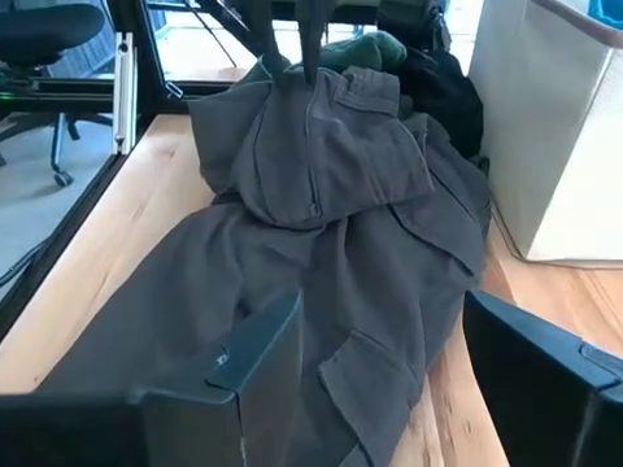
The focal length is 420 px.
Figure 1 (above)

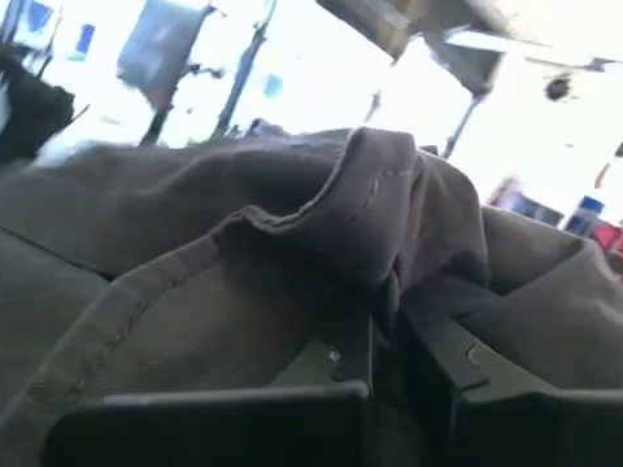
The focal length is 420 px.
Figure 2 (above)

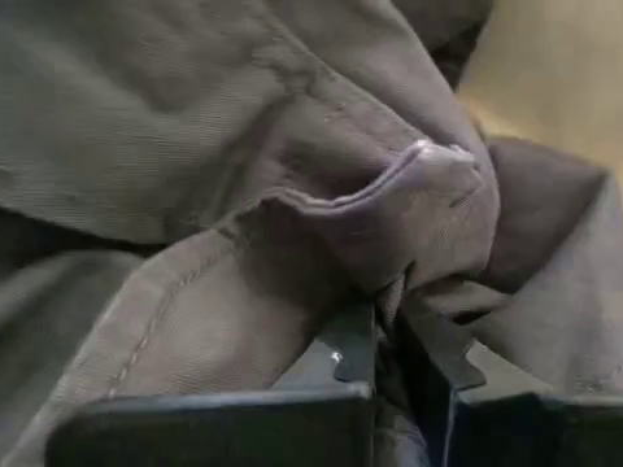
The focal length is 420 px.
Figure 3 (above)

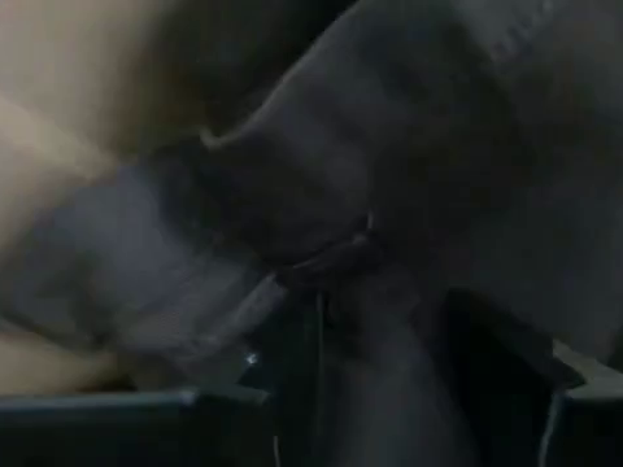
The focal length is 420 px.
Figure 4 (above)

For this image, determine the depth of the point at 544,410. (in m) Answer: From where the picture was taken, the point at 544,410 is about 0.060 metres away.
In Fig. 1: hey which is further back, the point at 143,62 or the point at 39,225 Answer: Of the point at 143,62 and the point at 39,225, the more remote from the camera is the point at 39,225.
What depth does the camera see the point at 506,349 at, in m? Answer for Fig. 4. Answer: The scene depth at the point at 506,349 is 0.072 metres.
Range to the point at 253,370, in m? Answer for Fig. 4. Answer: The point at 253,370 sits 0.065 metres from the camera.
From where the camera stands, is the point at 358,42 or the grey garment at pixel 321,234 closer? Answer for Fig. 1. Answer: Measured from the camera, the closer of the point at 358,42 and the grey garment at pixel 321,234 is the grey garment at pixel 321,234.
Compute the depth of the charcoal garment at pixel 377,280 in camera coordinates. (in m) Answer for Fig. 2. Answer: The scene depth at the charcoal garment at pixel 377,280 is 0.090 metres.
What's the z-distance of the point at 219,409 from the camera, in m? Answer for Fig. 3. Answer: The camera is separated from the point at 219,409 by 0.035 metres.
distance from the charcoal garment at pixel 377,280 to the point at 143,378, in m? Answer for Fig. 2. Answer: The actual distance between the charcoal garment at pixel 377,280 and the point at 143,378 is close to 0.051 metres.
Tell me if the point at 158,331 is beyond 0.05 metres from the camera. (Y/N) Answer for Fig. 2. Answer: Y
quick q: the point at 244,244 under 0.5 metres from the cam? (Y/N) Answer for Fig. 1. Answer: Y
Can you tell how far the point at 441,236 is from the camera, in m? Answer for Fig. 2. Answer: The camera sees the point at 441,236 at a depth of 0.102 metres.
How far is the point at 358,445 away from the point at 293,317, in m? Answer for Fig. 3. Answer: The point at 358,445 and the point at 293,317 sit about 0.066 metres from each other.
